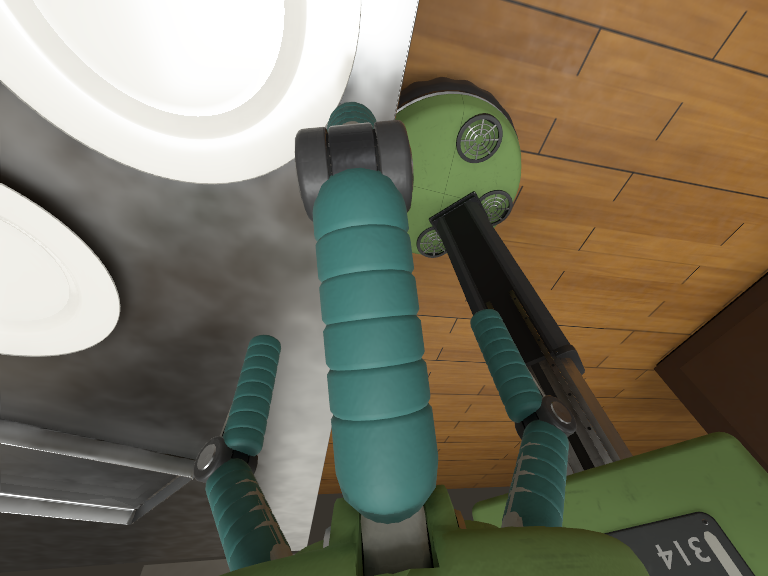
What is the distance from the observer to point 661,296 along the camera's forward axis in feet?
6.220

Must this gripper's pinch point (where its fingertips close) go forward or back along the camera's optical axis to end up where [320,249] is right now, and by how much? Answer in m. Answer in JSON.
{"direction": "back", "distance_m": 0.088}

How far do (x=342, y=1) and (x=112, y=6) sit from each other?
0.491 ft

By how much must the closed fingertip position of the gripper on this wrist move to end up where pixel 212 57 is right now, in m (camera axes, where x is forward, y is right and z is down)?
(0.105, -0.118, -0.163)

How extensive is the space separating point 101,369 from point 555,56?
1404 millimetres

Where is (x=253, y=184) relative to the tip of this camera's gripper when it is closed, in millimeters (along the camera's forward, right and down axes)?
(174, -116, -93)

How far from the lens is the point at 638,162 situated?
1330 millimetres

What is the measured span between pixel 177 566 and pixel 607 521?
21.672 feet

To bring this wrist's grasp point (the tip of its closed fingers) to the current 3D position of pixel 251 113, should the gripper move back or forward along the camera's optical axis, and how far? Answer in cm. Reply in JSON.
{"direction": "forward", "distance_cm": 12.7}

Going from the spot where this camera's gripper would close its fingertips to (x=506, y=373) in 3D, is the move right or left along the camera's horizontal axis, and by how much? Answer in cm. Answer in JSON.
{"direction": "right", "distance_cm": 5.2}

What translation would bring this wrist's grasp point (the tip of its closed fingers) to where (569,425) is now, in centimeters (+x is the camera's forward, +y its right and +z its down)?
(-2.2, 6.8, 4.9)

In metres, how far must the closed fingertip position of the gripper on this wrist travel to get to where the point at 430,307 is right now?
1.660

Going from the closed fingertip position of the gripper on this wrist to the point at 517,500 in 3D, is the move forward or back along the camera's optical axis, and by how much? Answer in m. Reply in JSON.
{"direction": "back", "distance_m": 0.045}

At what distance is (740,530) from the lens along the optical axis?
27.2 cm

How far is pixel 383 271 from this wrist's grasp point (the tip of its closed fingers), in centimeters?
9.1

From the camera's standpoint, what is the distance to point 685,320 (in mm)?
2073

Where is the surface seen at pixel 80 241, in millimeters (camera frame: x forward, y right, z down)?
(311, -285, -44)

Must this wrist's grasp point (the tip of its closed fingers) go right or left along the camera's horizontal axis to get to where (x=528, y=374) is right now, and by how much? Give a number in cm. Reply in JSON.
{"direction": "right", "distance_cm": 6.0}

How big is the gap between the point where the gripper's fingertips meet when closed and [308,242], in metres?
0.239

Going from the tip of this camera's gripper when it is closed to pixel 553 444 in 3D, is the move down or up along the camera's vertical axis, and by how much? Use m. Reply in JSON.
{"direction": "down", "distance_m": 0.051}
